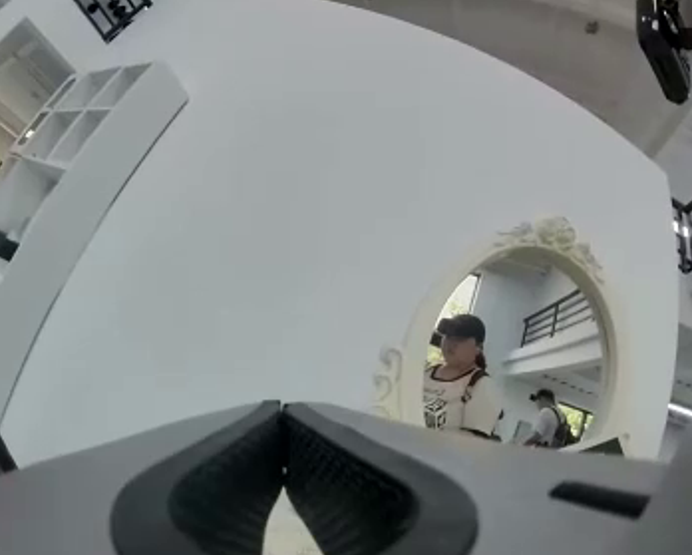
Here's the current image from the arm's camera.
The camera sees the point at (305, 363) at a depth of 70.2 cm.
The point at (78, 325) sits 80.8 cm from the camera.
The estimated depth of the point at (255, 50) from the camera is 127.7 cm.
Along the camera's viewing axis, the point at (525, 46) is 397.1 cm out.
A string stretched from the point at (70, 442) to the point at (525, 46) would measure 675.5 cm.
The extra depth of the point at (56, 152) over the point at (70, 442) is 20.4 cm.
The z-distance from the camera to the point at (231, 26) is 146.5 cm.
